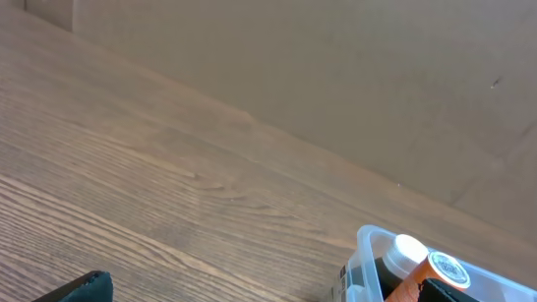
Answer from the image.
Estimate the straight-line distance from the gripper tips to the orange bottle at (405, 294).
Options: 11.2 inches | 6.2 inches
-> 6.2 inches
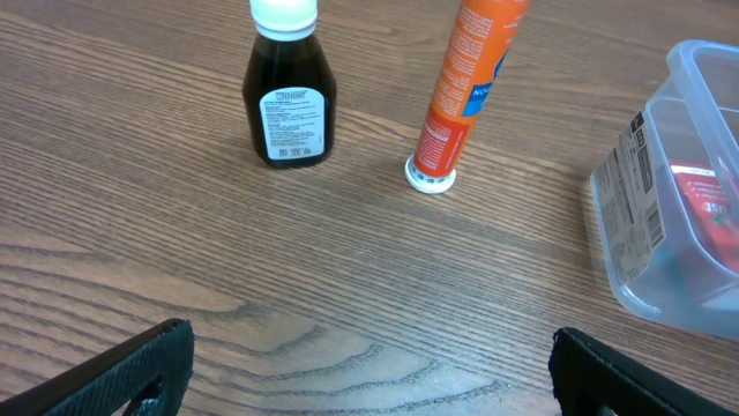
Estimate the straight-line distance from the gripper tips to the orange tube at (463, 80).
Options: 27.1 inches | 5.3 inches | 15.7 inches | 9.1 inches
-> 5.3 inches
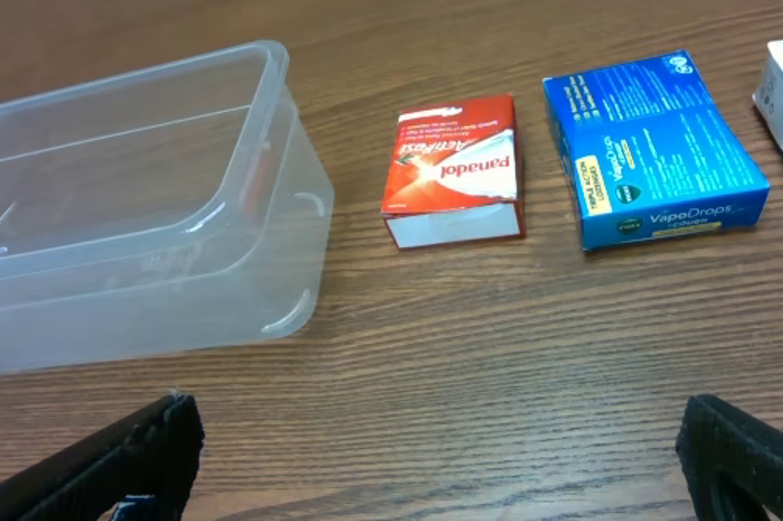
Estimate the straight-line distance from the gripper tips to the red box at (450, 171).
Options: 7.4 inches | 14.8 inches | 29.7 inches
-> 7.4 inches
